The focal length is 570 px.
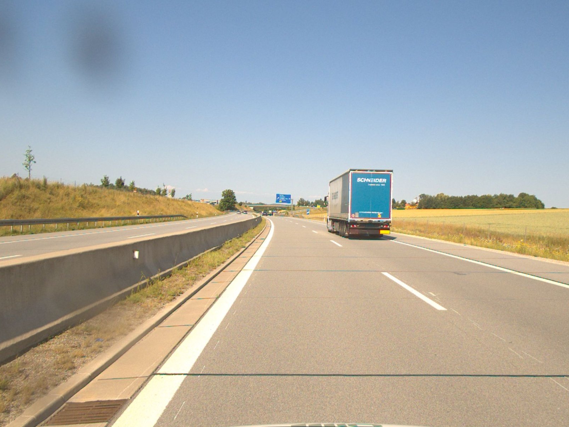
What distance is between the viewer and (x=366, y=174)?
32.4 metres

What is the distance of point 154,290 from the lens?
10.4 m

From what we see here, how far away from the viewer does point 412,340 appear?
6907 millimetres

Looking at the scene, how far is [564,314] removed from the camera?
8789 mm

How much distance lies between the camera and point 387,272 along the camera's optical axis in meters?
15.0

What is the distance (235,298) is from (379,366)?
4956 millimetres

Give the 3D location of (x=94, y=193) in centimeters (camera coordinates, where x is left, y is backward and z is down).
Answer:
(2296, -7024, -234)

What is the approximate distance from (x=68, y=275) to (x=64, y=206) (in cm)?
4925

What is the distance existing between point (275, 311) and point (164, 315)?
169 cm

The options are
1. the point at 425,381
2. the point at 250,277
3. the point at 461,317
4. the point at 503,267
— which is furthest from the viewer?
the point at 503,267

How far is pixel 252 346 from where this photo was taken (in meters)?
6.61

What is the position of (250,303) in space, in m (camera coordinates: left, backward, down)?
(0.57, -9.74, 1.45)

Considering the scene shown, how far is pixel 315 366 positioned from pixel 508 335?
2959 millimetres

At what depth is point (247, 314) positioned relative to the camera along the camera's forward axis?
29.0 feet

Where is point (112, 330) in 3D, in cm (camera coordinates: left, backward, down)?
(213, -723, 138)

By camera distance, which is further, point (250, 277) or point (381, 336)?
point (250, 277)

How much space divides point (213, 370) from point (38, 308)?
7.73 feet

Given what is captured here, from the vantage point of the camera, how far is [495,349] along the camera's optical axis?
652cm

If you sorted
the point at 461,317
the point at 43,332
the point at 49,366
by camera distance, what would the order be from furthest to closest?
the point at 461,317
the point at 43,332
the point at 49,366

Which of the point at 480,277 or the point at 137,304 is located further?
the point at 480,277

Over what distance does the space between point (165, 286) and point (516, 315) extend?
641cm

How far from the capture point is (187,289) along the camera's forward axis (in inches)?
448

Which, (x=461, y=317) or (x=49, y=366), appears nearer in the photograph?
(x=49, y=366)
